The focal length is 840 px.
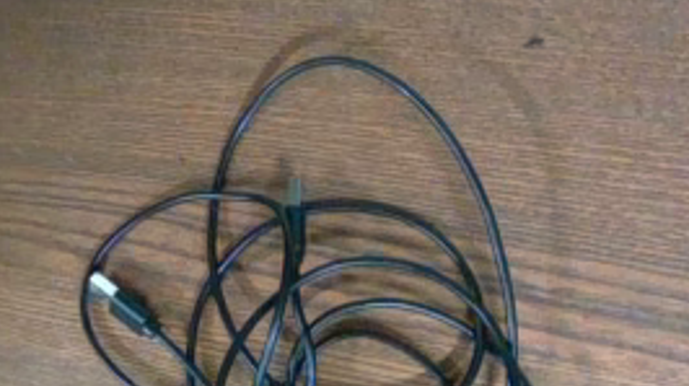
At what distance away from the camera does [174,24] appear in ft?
1.134

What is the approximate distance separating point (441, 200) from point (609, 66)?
7.5cm

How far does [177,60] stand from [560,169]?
15.3 cm

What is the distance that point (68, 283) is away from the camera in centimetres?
33.7

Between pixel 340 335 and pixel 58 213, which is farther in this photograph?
pixel 58 213

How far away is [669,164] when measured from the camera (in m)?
0.319

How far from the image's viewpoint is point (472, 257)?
321mm

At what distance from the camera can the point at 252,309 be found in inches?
12.89

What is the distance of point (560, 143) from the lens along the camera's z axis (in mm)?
324

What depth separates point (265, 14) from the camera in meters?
0.342

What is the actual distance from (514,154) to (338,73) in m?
0.072

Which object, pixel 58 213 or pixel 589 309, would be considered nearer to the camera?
pixel 589 309

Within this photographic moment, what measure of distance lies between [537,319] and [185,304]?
131 mm

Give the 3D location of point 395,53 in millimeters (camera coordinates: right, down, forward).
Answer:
(18, -53, 334)

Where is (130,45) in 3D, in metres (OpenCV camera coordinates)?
(-0.090, -0.062, 0.347)

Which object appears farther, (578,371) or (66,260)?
(66,260)

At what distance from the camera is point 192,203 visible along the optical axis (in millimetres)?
335

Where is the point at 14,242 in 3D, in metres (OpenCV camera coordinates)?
(-0.141, 0.021, 0.342)

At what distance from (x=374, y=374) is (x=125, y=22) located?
17.6cm

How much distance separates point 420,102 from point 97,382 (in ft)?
0.554

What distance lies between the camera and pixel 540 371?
314 mm
